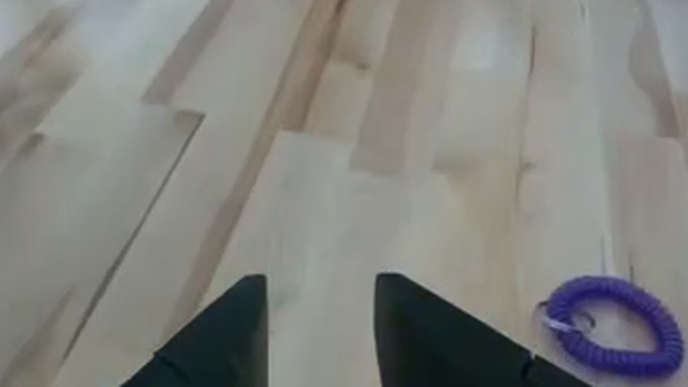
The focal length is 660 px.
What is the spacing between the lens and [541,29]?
46.7 centimetres

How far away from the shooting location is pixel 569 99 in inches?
16.18

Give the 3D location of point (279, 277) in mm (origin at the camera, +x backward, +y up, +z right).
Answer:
(-296, -38, -30)

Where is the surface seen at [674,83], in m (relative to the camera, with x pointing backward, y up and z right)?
(-0.432, 0.069, 0.205)

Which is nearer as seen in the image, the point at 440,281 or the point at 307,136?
the point at 440,281

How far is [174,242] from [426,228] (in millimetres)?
122

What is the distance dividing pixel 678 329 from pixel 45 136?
323 mm

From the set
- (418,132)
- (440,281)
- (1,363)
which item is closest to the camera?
(1,363)

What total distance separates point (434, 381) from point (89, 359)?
0.215 meters

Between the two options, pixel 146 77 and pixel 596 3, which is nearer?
pixel 146 77

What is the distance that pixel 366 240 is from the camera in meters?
0.316

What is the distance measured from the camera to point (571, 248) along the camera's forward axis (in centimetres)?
32.5

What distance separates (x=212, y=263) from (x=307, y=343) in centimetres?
5.9

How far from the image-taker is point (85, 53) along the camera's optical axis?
40.4cm

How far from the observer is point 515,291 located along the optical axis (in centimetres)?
30.4

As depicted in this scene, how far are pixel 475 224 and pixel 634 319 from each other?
79mm

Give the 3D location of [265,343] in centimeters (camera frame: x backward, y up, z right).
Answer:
(-8.5, -2.0, -1.0)

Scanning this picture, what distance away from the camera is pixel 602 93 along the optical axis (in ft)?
1.369

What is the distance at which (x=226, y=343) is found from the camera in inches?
3.04

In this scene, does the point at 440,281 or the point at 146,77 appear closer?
the point at 440,281

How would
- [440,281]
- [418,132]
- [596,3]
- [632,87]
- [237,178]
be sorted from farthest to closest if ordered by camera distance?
[596,3] → [632,87] → [418,132] → [237,178] → [440,281]

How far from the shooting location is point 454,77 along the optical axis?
0.417 meters

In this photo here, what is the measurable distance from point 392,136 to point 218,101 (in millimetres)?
103
